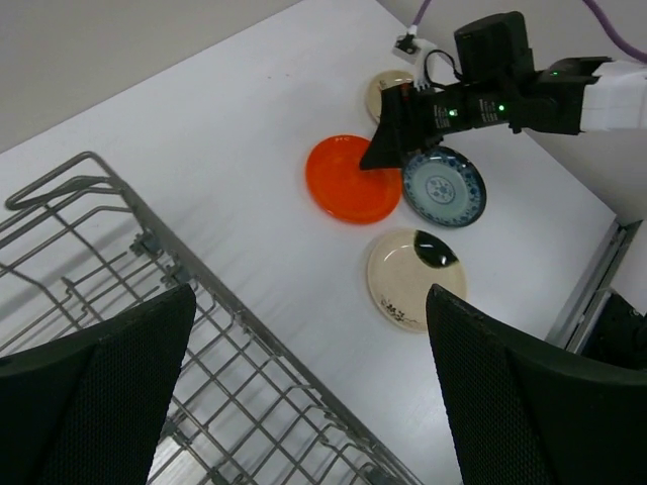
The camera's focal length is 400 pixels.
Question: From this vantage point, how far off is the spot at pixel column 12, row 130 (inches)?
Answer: 18.9 in from the camera.

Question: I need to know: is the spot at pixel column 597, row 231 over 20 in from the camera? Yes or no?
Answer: Yes.

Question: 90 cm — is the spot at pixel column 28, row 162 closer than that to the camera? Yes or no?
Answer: Yes.

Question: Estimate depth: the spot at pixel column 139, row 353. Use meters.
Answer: It's 0.103 m away.

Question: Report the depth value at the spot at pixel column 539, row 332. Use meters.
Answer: Maybe 0.591 m.

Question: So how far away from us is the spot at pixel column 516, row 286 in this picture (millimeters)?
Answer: Depth: 612 mm.

